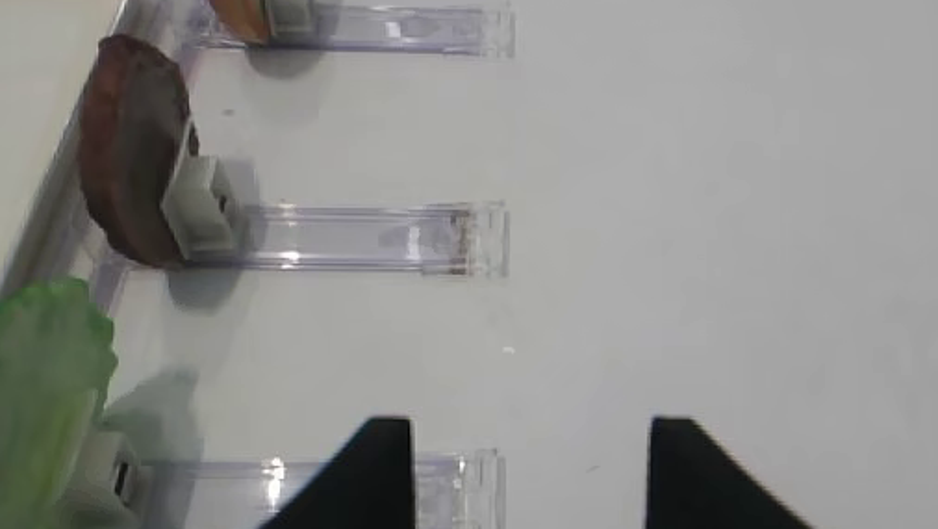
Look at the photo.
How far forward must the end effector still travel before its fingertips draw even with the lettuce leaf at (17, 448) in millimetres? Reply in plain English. For the fingertips to be even with the lettuce leaf at (17, 448), the arm must advance 126 mm.
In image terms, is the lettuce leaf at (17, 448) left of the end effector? yes
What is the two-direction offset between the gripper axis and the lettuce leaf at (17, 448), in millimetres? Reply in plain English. To line the gripper up with the lettuce leaf at (17, 448) in its own frame, it should move 148 mm left and 72 mm down.
